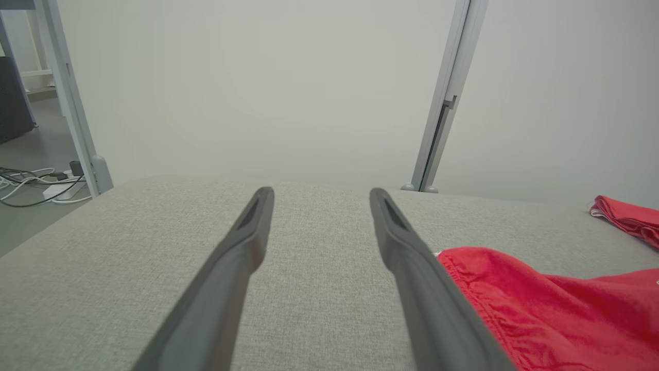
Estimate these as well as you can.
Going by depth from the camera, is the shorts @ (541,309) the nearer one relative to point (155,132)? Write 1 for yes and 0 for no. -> 1
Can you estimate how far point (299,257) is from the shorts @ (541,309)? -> Best guess: 22.9 centimeters.
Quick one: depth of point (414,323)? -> About 6.4 centimeters from the camera.
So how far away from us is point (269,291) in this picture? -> It's roughly 23.6 centimeters from the lens.
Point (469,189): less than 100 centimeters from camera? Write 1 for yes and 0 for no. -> 1
